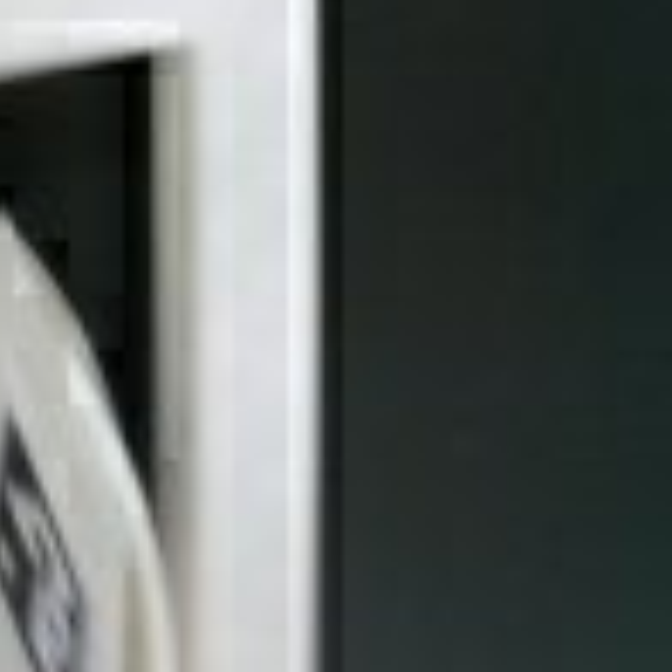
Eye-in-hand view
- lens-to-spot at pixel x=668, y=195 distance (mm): 237
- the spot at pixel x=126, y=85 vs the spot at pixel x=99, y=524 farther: spot at pixel x=126, y=85
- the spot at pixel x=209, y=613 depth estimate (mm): 179
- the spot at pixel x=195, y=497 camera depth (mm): 175
